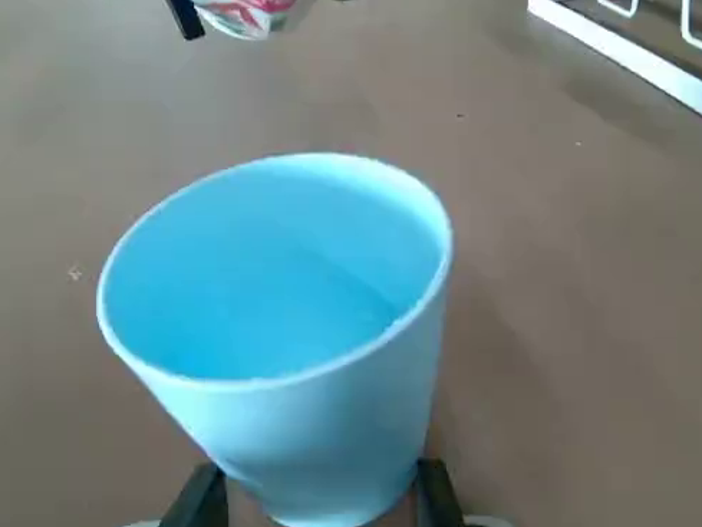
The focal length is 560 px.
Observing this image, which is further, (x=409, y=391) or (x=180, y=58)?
(x=180, y=58)

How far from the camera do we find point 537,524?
146 millimetres

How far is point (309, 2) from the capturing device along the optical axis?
188mm

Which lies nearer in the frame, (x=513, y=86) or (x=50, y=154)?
(x=513, y=86)

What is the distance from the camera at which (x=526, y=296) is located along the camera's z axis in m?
0.209

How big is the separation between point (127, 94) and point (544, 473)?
0.406 metres

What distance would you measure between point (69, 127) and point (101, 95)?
49mm

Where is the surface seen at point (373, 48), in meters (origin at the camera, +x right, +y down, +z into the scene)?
(0.017, -0.161, 0.421)

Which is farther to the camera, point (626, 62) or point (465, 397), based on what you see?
point (626, 62)

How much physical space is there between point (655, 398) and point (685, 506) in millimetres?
34

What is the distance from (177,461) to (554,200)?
18.9cm

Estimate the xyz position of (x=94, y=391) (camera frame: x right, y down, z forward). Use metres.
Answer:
(-0.097, 0.049, 0.209)

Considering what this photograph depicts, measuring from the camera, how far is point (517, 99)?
0.325 meters

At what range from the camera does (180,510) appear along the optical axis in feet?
0.390

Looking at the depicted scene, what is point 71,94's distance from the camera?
0.455 metres

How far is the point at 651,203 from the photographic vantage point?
0.237 metres

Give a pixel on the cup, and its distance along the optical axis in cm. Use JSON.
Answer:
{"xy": [284, 329], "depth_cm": 15.2}

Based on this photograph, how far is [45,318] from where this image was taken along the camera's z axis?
0.811 feet
